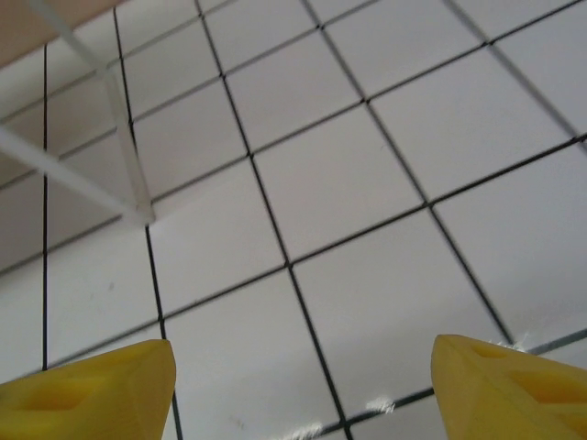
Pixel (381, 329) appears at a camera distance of 21.4cm.
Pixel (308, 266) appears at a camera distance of 24.2cm.
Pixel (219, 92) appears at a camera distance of 33.0cm.
